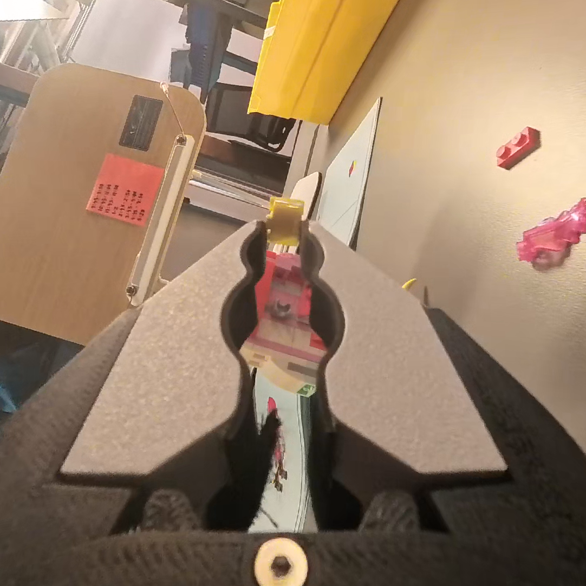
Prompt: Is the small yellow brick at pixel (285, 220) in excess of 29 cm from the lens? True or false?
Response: false

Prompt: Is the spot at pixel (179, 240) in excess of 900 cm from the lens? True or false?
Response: false

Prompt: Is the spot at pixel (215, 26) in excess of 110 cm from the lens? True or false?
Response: true

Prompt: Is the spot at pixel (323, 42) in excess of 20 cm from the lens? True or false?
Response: true

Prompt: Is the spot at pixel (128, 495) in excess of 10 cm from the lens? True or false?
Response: false

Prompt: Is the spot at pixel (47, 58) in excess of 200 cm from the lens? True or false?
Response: true

